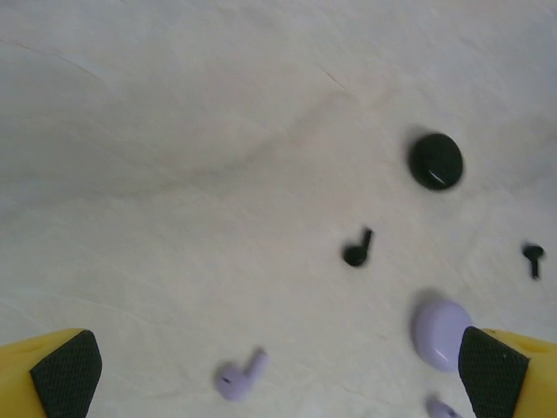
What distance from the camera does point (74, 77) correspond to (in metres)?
0.197

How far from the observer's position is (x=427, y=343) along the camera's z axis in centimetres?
24.9

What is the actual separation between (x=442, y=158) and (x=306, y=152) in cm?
11.5

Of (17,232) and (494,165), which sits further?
(494,165)

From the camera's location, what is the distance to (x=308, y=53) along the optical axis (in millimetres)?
274

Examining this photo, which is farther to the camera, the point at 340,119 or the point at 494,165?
the point at 494,165

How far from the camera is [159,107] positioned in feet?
0.703

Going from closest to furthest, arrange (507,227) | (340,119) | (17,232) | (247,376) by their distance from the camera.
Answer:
(17,232) → (247,376) → (340,119) → (507,227)

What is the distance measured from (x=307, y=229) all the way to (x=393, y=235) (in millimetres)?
74

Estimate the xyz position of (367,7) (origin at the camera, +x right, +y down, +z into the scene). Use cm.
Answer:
(7.7, -17.4, 31.5)

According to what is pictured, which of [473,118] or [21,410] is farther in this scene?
[473,118]

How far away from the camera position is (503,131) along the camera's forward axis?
36.7 cm

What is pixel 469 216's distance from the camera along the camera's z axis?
317 mm

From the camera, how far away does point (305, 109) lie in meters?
0.261

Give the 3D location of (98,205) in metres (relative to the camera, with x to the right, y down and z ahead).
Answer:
(-0.093, -0.002, 0.189)

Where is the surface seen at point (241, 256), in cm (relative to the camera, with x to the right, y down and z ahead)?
(-2.2, 2.8, 21.8)

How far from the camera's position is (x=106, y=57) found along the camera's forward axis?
0.678 feet

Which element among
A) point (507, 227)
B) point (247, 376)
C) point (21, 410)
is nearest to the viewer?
point (21, 410)

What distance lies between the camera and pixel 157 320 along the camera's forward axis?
190mm

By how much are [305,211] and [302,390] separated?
11.0 centimetres

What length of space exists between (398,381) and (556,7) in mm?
528

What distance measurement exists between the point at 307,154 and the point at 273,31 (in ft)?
0.308

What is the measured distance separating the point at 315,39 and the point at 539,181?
28.0cm
